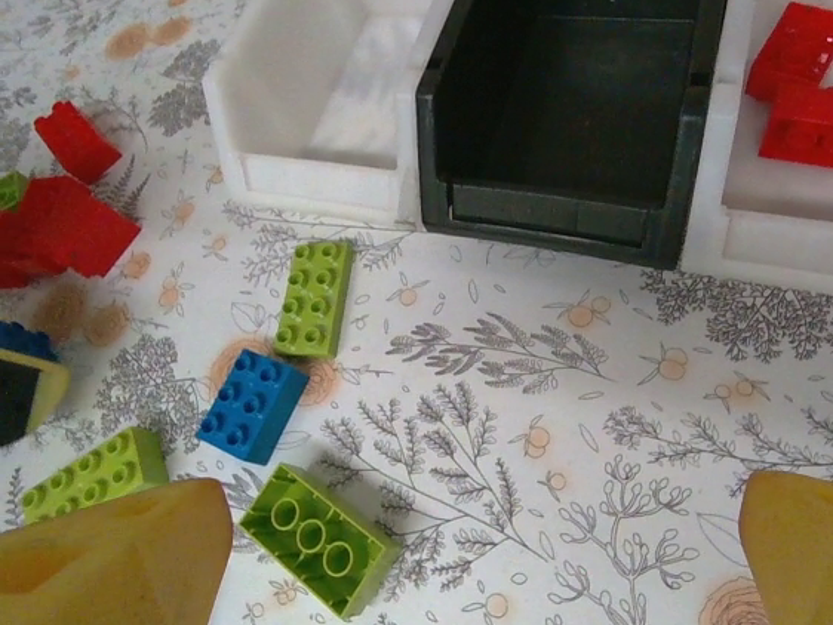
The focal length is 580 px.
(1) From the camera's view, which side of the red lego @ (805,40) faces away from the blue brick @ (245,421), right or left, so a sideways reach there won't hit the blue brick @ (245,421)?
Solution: right
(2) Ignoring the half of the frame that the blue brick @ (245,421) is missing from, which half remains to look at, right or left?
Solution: left
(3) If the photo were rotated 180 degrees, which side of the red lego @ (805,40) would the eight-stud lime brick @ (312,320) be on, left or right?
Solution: right
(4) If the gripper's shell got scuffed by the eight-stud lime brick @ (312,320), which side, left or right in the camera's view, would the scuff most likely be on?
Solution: left
